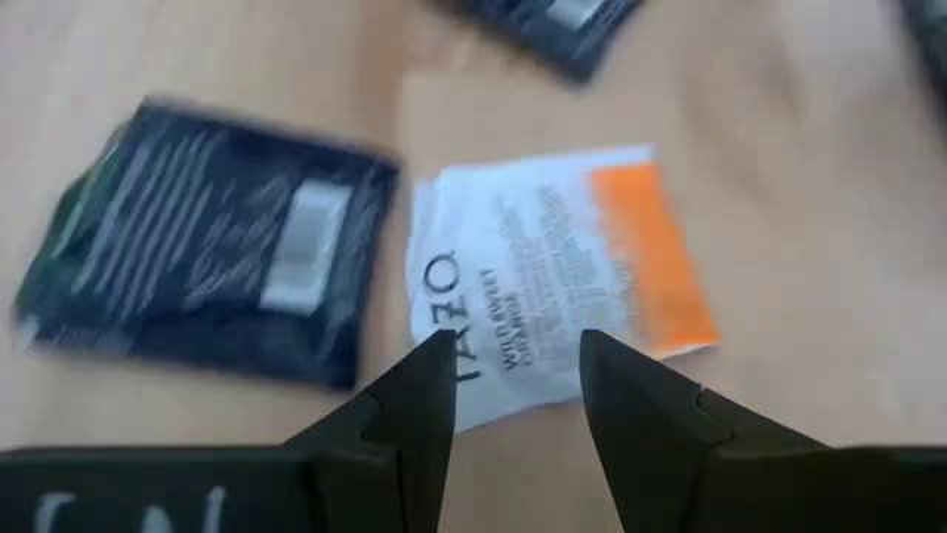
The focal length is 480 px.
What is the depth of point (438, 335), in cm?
10.1
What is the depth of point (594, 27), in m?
0.158
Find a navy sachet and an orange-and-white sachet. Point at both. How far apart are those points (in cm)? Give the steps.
Navy sachet: at (207, 267), depth: about 11.0 cm
Orange-and-white sachet: at (555, 282), depth: about 12.6 cm
Offset in the image plane: about 8.3 cm
Depth offset = 12.6 - 11.0 = 1.6 cm
Total distance = sqrt(offset in the image plane^2 + depth offset^2) = sqrt(8.3^2 + 1.6^2) = 8.5 cm
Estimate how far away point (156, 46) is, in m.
0.136
